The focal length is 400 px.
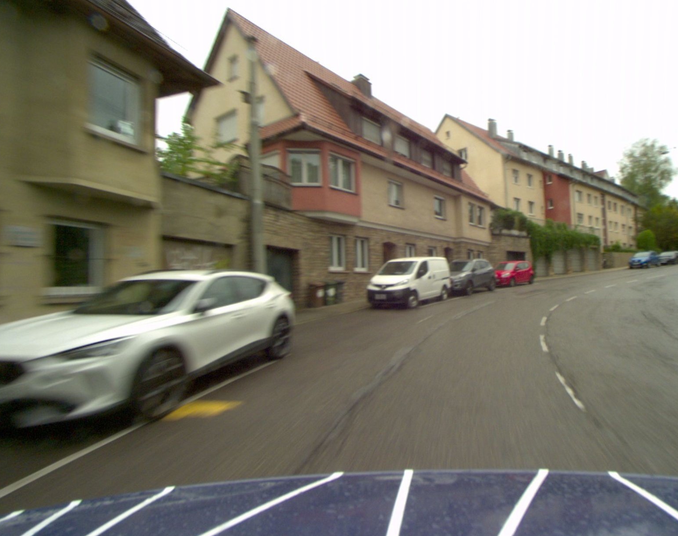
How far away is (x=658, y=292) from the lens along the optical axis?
47.3ft

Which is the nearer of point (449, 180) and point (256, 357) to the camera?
point (256, 357)

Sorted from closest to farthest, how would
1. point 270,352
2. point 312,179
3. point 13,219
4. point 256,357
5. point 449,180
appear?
point 256,357
point 270,352
point 13,219
point 312,179
point 449,180

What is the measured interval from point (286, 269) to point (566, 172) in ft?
134

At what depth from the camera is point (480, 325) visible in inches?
406

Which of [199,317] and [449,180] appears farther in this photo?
[449,180]

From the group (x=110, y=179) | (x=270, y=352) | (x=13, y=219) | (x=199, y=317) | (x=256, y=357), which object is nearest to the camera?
(x=199, y=317)

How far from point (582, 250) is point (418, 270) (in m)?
26.3

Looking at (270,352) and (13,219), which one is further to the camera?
(13,219)

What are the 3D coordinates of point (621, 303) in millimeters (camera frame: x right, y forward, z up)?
(10157, 12712, -1264)

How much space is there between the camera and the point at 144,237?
9088mm

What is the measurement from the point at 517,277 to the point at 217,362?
65.7ft

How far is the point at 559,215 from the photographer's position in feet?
122

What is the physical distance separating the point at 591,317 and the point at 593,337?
321cm

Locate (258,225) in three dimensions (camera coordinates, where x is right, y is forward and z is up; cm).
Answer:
(-223, 1244, 124)

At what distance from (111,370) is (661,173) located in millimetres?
83552

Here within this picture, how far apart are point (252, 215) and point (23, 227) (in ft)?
18.9

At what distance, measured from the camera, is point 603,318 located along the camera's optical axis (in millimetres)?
10138

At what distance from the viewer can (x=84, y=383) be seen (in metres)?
3.88

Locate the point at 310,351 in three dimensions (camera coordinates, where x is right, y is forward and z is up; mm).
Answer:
(-490, 8164, -1652)

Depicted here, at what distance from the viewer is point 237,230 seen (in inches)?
483

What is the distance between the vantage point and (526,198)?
120 feet

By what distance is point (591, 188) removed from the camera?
4520cm
